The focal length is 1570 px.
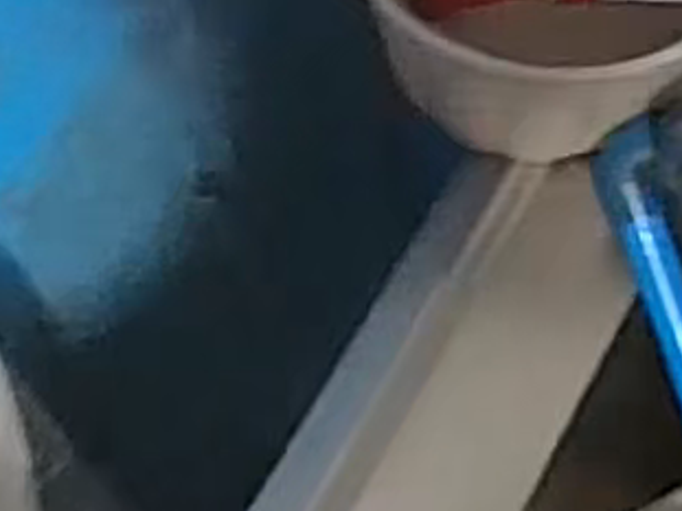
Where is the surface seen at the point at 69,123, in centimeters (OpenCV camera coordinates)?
(-12.6, -6.2, 74.9)

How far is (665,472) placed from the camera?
27.64 inches

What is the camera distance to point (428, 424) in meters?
0.75

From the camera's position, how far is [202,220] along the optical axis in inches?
34.74

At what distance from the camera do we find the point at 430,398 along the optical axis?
2.510 feet

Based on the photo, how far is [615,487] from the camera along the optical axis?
2.291 ft

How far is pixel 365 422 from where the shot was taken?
67.3cm

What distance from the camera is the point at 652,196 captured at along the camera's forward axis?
0.67m

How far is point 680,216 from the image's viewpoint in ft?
2.17

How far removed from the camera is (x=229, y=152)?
875 millimetres
